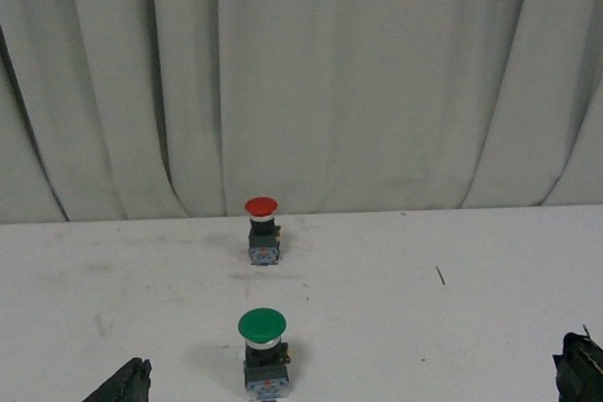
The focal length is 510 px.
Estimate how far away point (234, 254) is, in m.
0.630
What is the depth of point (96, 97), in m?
0.587
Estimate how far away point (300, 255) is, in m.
0.624
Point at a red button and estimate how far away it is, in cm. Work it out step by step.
Location: (261, 206)
Opposite edges: (245, 206), (276, 206)
Apparent size = 276 - 245 = 31 px
Physical size ≈ 3.7 cm
Distance from the camera = focal length × physical size / apparent size = 510 × 3.7 / 31 = 60.9 cm
